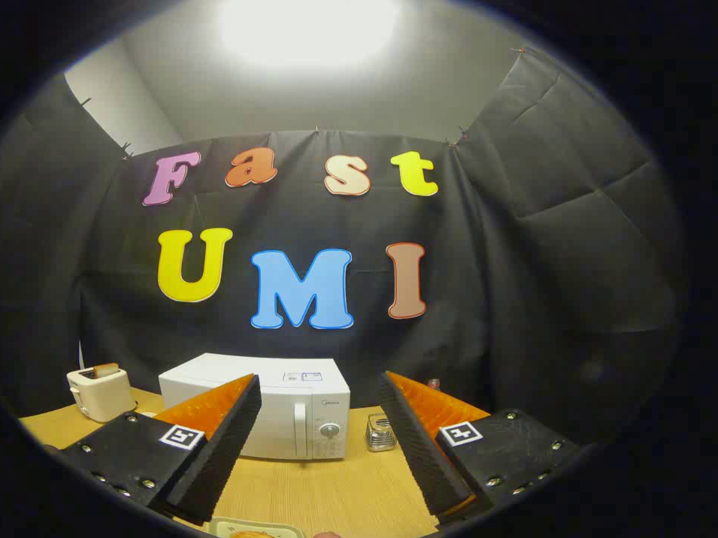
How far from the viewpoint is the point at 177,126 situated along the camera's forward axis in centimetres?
148.4

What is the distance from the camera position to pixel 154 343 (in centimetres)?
62.3

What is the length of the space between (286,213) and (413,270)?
0.511 meters

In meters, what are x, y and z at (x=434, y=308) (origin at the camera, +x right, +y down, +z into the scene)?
(0.272, 0.155, 0.834)

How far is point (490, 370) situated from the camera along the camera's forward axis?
723mm

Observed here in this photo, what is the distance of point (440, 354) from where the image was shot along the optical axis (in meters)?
0.786

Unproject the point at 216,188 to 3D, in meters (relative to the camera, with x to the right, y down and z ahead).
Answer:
(-0.561, -0.384, 0.826)

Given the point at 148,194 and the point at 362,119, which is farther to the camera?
the point at 362,119

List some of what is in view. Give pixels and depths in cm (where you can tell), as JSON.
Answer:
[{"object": "pale plate", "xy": [255, 530]}, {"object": "white microwave", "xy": [285, 408], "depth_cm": 36.9}, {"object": "small clear glass jar", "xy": [380, 433]}, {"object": "wooden table", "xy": [329, 491]}, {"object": "white toaster", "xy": [100, 392]}]

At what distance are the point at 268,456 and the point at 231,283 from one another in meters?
0.632

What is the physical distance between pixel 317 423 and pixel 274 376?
0.502ft

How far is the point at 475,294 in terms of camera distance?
81.7cm

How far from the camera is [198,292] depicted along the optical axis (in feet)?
2.360

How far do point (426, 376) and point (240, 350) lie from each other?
2.153ft

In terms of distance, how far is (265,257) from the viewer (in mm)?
793

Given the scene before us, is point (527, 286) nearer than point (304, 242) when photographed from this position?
Yes

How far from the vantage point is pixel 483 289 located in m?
0.820

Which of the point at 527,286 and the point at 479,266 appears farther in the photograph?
the point at 479,266
